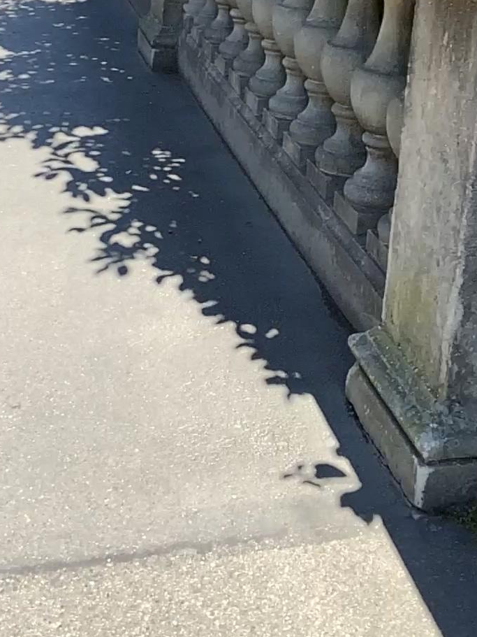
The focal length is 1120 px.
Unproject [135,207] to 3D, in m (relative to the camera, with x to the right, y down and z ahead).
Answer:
(-0.31, -0.34, 3.37)

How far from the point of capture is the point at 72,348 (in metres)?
2.59

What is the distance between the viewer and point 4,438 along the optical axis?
226 cm

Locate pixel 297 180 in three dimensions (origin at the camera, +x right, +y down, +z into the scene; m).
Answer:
(0.17, -0.38, 3.11)

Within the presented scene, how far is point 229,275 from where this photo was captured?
9.73ft

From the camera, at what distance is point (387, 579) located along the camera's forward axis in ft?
6.32

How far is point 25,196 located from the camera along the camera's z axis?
3.41 m

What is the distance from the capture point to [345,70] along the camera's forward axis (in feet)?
9.38

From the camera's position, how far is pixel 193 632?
5.94 ft

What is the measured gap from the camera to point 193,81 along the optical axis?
14.9 ft

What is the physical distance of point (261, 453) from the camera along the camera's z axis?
2.24 metres

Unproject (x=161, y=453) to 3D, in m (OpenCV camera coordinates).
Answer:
(-0.15, 0.26, 2.23)
